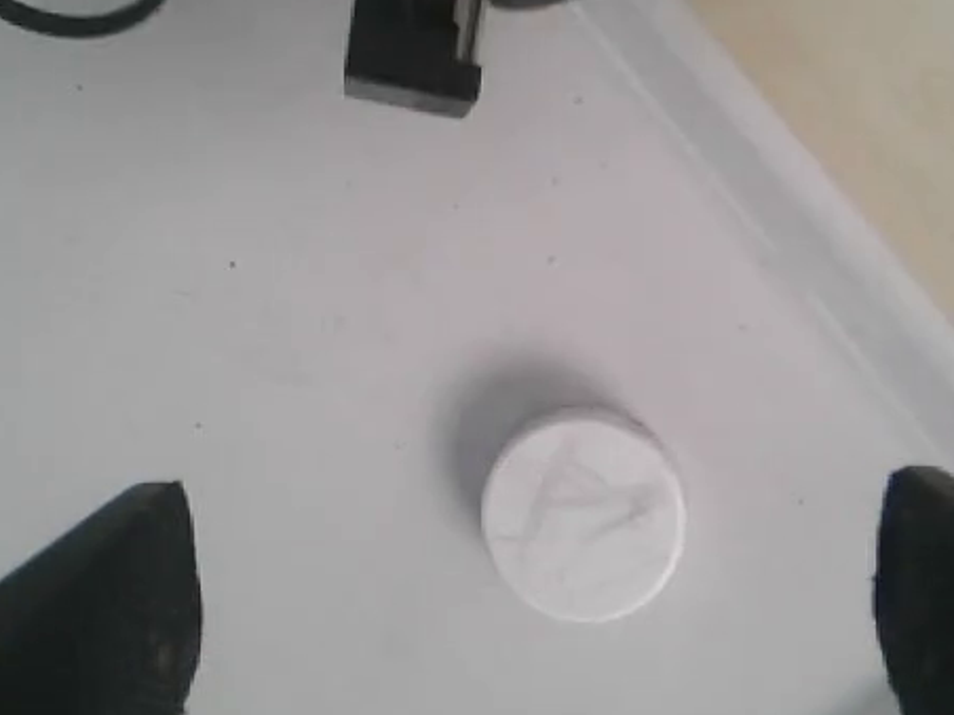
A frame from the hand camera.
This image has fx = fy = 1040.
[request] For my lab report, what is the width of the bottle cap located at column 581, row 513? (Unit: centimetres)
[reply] 3.9 cm
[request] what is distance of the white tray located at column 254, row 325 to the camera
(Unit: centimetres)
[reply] 21.9 cm
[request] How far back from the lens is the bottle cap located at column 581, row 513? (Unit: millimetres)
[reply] 203 mm
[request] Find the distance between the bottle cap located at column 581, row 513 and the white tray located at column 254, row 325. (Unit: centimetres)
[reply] 7.9 cm
